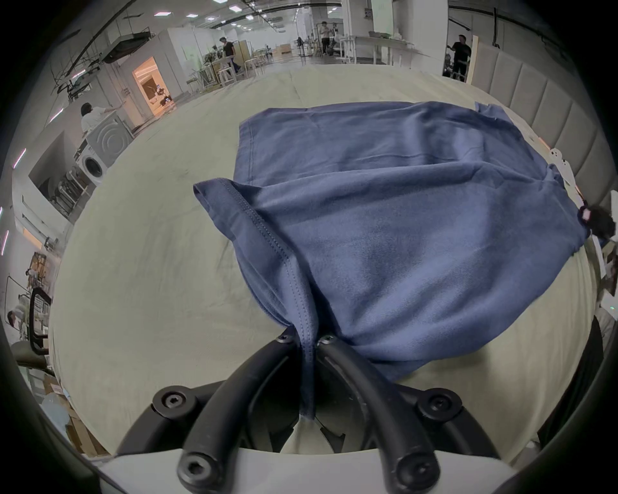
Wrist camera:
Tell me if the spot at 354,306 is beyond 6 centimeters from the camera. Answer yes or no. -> Yes
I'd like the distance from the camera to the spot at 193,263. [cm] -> 12.6 centimeters
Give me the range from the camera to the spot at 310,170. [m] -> 0.148 meters
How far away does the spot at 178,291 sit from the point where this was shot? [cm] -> 11.7 centimeters
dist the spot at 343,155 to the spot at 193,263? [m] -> 0.158 meters
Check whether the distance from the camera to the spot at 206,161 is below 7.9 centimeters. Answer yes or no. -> No
